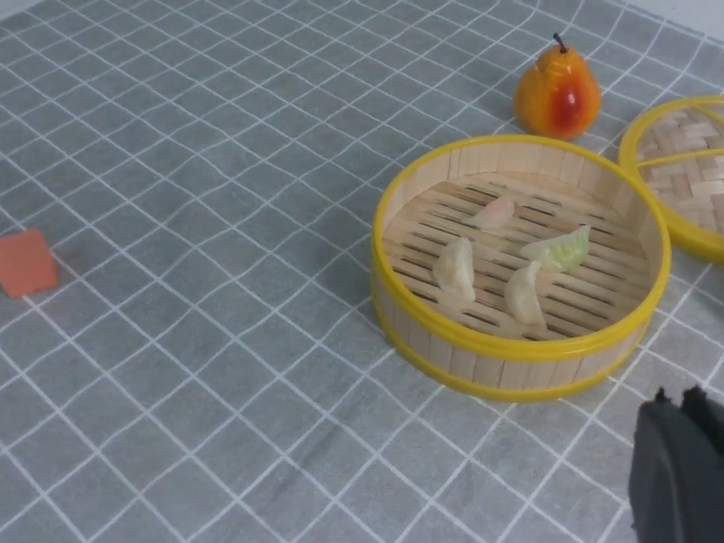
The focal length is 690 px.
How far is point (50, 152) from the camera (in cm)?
67.4
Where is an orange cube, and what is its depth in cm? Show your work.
Position in the image: (24, 267)
Opposite edges: (14, 234), (31, 292)
Span in pixels = sqrt((31 - 14)^2 + (292 - 234)^2) = 60 px
Real span: about 4.8 cm
Depth = focal length * real span / span in pixels = 690 * 4.8 / 60 = 55.2 cm
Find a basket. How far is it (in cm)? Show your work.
Position in the image: (502, 360)
Opposite edges: (372, 268), (669, 268)
Span in pixels = 669 - 372 = 297 px
Real span: about 21.2 cm
Depth = focal length * real span / span in pixels = 690 * 21.2 / 297 = 49.3 cm
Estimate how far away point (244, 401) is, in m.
0.490
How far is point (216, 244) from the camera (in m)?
0.594
